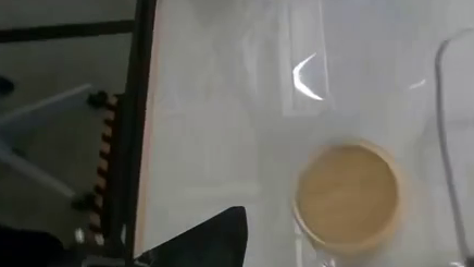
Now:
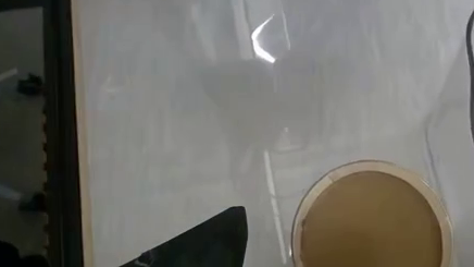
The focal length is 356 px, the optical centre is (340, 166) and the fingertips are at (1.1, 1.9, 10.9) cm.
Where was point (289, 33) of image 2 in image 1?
[328, 68]
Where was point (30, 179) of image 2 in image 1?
[84, 180]
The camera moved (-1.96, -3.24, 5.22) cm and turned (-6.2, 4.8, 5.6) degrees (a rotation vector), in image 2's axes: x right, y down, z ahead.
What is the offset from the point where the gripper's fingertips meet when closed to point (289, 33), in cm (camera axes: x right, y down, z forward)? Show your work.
Match in image 1: (328, 68)
Lens distortion: too large to triangulate
Depth by eye ≈ 27.3 cm
Right of the camera = (x − centre x) × depth / focal length = (289 − 340) × 27.3 / 356 = -3.9 cm
Down from the camera = (y − centre y) × depth / focal length = (33 − 166) × 27.3 / 356 = -10.2 cm
From the fingertips = (right, down, depth) − fingertips = (-3.9, -10.2, 27.3) − (1.1, 1.9, 10.9) = (-5.0, -12.1, 16.4) cm
Would the fingertips close on that exact spot? no
